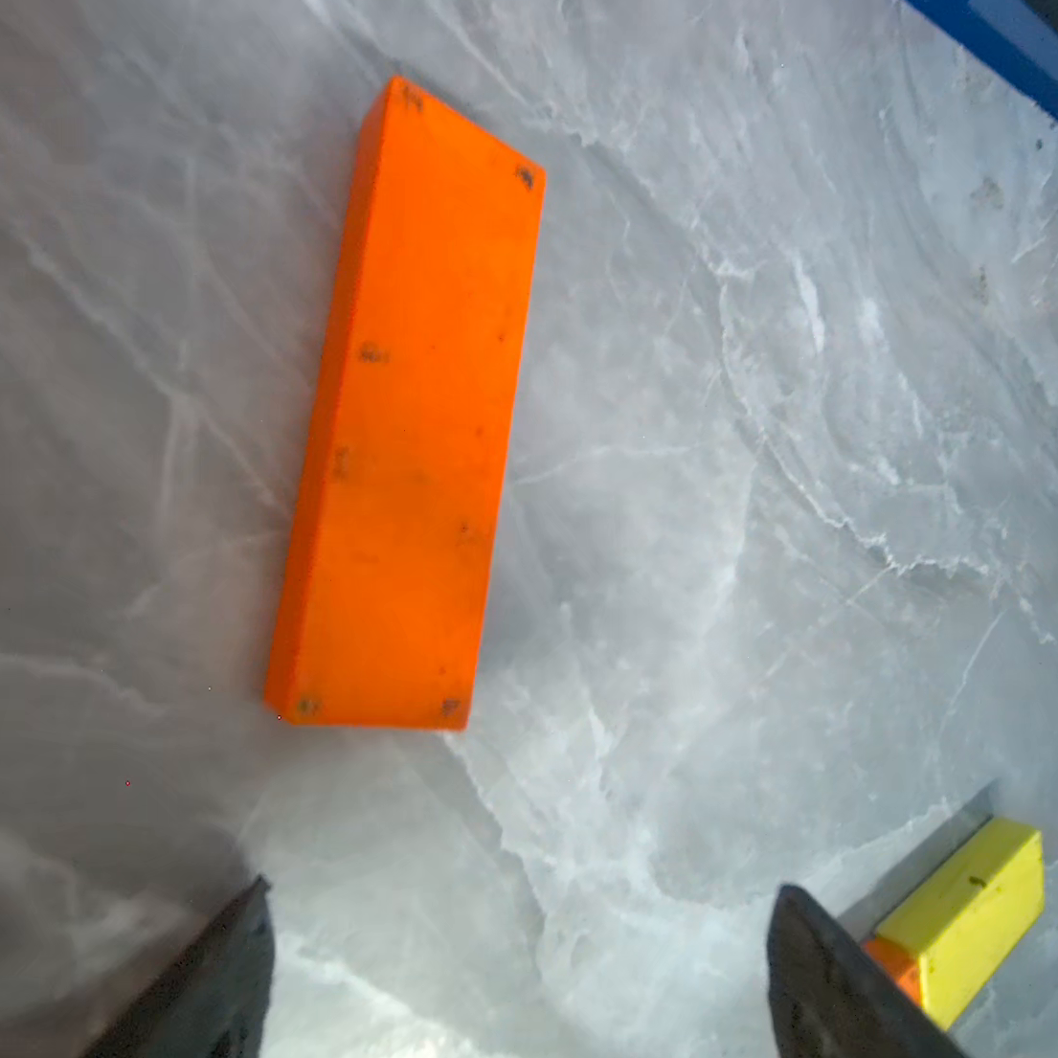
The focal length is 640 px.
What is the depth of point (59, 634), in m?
0.082
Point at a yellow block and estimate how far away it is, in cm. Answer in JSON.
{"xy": [963, 918], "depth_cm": 19.7}
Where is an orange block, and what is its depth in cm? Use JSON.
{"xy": [383, 603], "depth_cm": 9.6}
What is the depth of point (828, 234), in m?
0.178
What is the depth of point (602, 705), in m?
0.133
